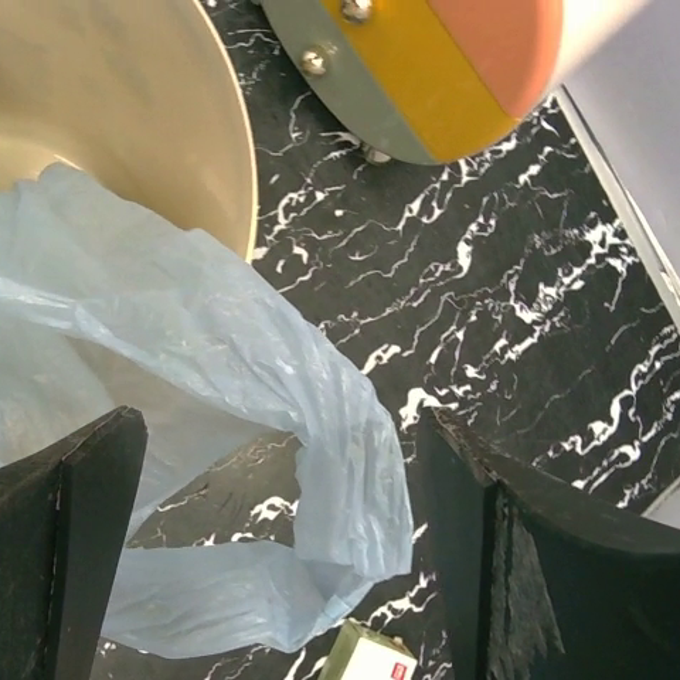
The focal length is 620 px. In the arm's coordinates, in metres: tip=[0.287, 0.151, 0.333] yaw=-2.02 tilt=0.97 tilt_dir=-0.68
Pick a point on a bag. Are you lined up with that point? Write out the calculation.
Bag: at (132, 327)
Spot straight below the gripper: (259, 416)
Error right in the image: about -0.033 m
Error up in the image: about 0.024 m
Image right, in the arm's axes = (cos(yaw), sin(yaw)) = (cos(-2.02), sin(-2.02)) = (-0.434, -0.901)
Image up, in the arm's axes = (-sin(yaw), cos(yaw)) = (0.901, -0.434)
Move = error right * image right + error up * image up = -0.033 * (-0.434, -0.901) + 0.024 * (0.901, -0.434) = (0.036, 0.019) m
Target = tip + move = (0.287, 0.151) + (0.036, 0.019) = (0.323, 0.170) m
Length of the move = sqrt(0.036^2 + 0.019^2) = 0.041 m
Lined up (within 0.02 m)? 0.041 >= 0.02, so no
